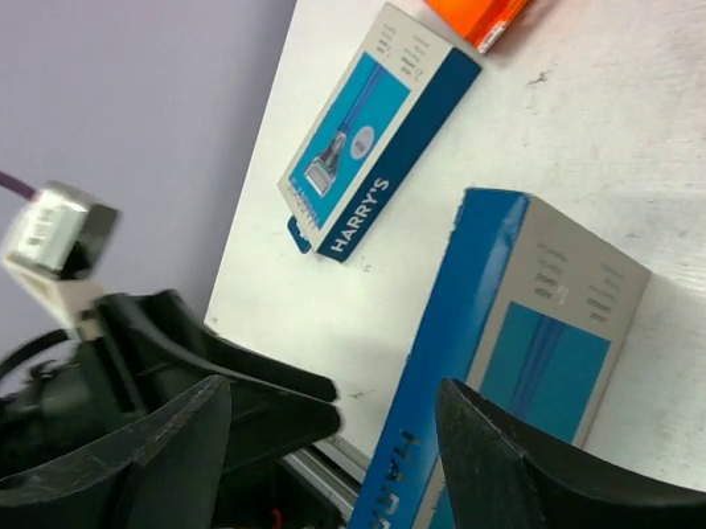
Q: Which sideways direction should the gripper take to stay clear of the orange pack?
a: left
b: right
A: a: left
Q: which way should the gripper go, right or left, to give the box near x=405, y=80 more room?
a: left
b: right
A: a: left
